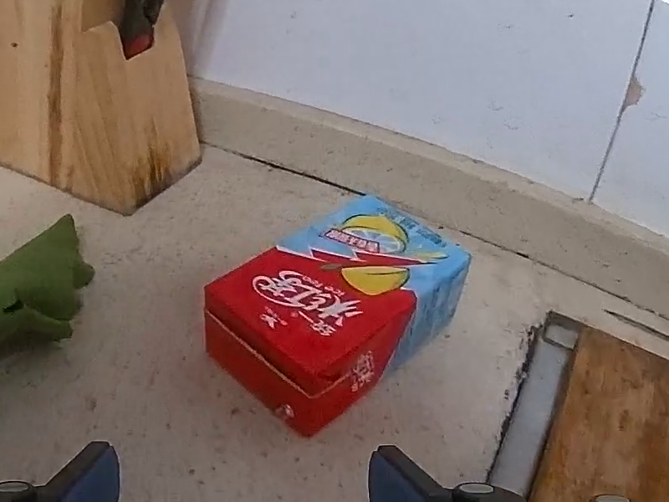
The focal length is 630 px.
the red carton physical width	0.07 m
